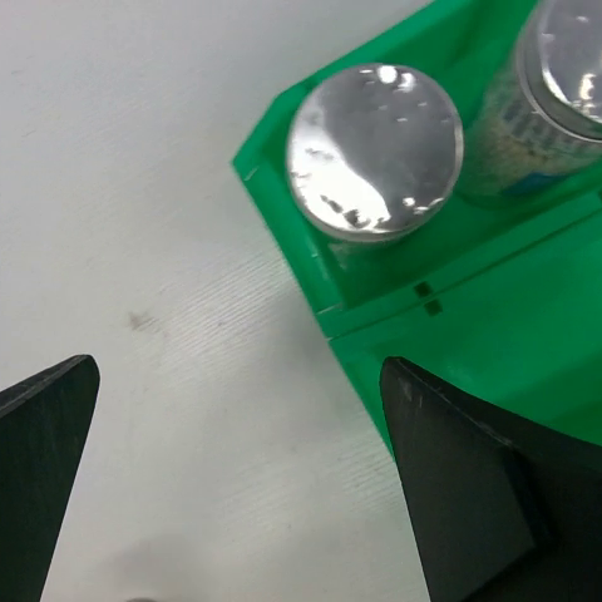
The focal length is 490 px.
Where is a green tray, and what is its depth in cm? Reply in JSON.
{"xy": [355, 287], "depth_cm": 29.6}
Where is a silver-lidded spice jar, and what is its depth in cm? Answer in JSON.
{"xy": [375, 143], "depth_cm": 15.7}
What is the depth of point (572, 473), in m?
0.060
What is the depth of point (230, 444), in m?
0.332
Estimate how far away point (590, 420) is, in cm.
27.4
